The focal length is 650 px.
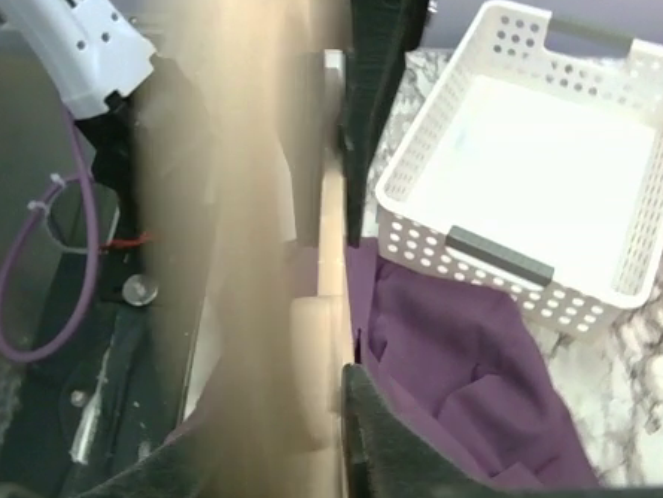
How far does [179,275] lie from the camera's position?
21.71 inches

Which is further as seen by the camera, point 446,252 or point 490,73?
point 490,73

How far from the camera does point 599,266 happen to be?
555 millimetres

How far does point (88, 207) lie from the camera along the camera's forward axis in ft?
1.80

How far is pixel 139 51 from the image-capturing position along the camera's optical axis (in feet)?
1.53

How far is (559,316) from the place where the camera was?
0.50 meters

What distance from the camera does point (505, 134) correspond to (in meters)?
0.65

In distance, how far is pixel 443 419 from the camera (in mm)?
451

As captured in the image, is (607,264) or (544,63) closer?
(607,264)

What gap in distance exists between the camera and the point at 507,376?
18.32 inches

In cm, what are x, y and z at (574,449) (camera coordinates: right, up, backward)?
(17.5, -14.5, -45.5)

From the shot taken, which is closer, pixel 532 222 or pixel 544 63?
pixel 532 222

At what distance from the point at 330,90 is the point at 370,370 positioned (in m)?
0.29

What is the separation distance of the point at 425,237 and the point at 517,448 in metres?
0.17

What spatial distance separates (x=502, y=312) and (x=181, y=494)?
0.43m

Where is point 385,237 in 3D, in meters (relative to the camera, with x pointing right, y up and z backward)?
(0.044, 0.008, -0.528)

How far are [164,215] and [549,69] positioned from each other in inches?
15.96
